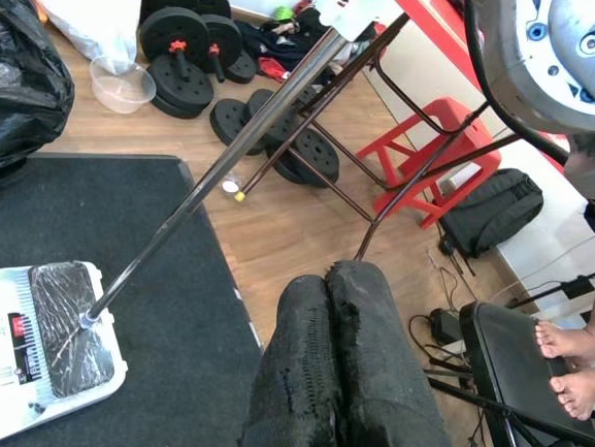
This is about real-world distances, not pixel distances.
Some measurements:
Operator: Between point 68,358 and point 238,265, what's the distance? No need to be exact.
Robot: 18 in
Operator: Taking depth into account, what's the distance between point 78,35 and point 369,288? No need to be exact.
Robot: 46 in
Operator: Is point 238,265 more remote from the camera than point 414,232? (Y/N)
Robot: N
